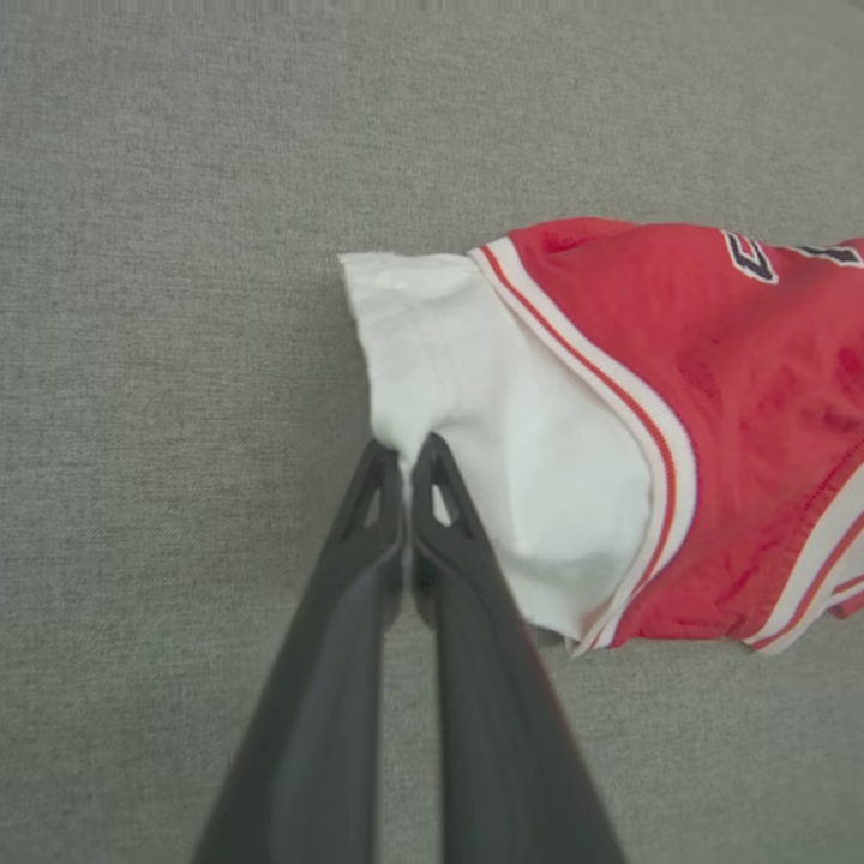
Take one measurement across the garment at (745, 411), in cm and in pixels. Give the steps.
Real size: about 14.6 cm
Edge pixels: (743, 641), (748, 236)
Size in the image = sqrt((748 - 743)^2 + (641 - 236)^2) = 405 px
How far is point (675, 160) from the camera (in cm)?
25.1
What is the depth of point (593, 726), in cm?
19.0
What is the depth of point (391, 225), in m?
0.203
